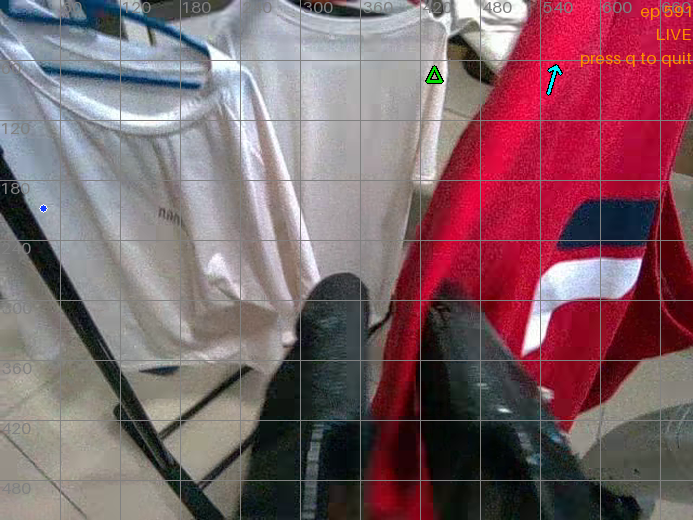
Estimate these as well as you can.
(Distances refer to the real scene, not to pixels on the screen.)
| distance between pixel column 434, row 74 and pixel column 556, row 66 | 69.8 cm. |
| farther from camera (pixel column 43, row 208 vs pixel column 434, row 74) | Pixel column 434, row 74. |
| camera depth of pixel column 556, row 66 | 7.6 cm. |
